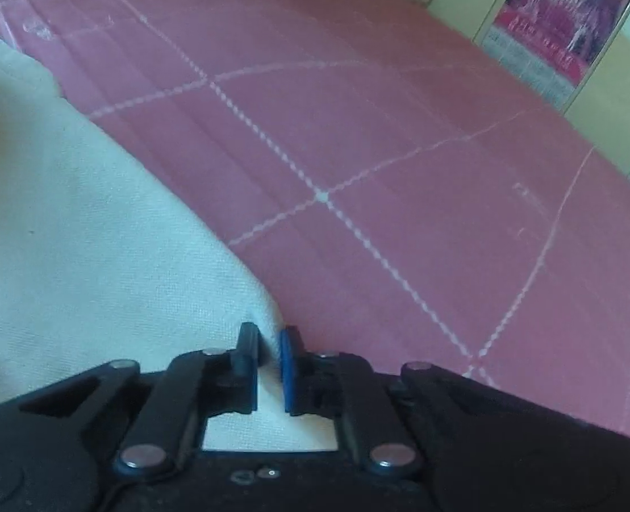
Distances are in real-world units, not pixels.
Distance from pixel (267, 252) to pixel (126, 485)? Answer: Estimated: 8.0 in.
Give me the depth of pixel (267, 252). Answer: Pixel (267, 252) sits about 9.8 in away.
How far away from the viewer does pixel (610, 116) sit? Answer: 45.4 in.
What's the depth of pixel (141, 94) in this frame? Answer: I'd say 11.8 in.
How far back from the lens is pixel (20, 184)? Answer: Close to 6.8 in.
